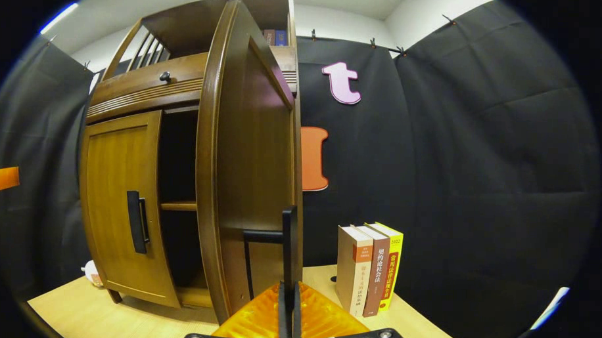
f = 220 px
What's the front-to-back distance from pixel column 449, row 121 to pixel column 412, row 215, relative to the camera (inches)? about 6 in
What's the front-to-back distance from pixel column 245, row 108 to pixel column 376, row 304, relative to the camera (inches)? about 9 in
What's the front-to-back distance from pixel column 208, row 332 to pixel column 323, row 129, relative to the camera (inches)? about 23 in
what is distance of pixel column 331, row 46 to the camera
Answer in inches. about 41 in
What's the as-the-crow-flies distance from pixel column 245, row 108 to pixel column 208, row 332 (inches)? about 23 in
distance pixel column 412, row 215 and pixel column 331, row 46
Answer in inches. about 45 in
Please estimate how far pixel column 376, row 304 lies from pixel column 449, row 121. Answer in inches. about 35 in
